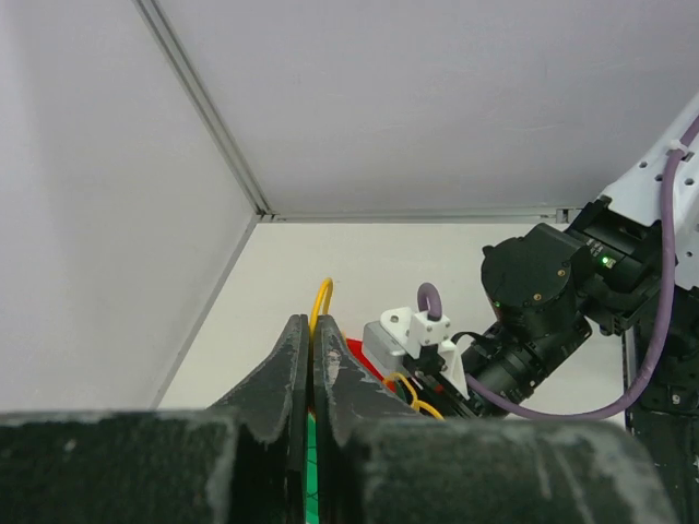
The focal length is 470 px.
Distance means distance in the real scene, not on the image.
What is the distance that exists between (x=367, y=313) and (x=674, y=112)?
0.547m

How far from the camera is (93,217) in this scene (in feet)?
2.343

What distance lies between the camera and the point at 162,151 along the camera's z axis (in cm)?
84.3

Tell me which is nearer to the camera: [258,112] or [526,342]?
[526,342]

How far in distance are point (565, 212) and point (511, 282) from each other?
2.086ft

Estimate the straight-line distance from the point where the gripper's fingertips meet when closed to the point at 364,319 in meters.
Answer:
0.664

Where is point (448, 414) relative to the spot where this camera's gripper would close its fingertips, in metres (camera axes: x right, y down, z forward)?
(0.080, 0.087, 0.183)

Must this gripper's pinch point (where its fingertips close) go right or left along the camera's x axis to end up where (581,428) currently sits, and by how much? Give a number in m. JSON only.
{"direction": "right", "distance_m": 0.028}

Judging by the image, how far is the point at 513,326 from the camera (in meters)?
0.341

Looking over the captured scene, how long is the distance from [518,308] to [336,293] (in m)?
0.566

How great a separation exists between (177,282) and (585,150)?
75.6 centimetres

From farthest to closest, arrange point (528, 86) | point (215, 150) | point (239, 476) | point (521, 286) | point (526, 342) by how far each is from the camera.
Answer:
point (215, 150), point (528, 86), point (526, 342), point (521, 286), point (239, 476)

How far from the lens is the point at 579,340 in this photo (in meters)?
0.371

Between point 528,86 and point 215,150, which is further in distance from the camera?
point 215,150

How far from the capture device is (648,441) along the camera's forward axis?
57.4 cm

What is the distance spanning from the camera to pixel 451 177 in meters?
0.914

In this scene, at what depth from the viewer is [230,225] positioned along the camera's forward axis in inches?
40.76

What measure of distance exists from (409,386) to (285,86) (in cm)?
68.6

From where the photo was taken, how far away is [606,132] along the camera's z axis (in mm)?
764

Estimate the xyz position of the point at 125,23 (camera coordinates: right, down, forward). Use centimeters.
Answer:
(-37.6, -39.9, 76.1)

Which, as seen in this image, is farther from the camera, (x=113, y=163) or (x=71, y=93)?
(x=113, y=163)

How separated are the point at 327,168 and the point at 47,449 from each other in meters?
0.976

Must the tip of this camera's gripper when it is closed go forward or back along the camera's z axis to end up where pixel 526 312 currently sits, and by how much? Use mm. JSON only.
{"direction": "forward", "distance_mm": 169}

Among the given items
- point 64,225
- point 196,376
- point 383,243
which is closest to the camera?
point 64,225

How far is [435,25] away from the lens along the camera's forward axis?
70.7 centimetres

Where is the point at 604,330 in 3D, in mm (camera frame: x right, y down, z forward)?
(203, 55, 388)

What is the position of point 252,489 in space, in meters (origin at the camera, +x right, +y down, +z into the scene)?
(-0.009, 0.020, 0.042)
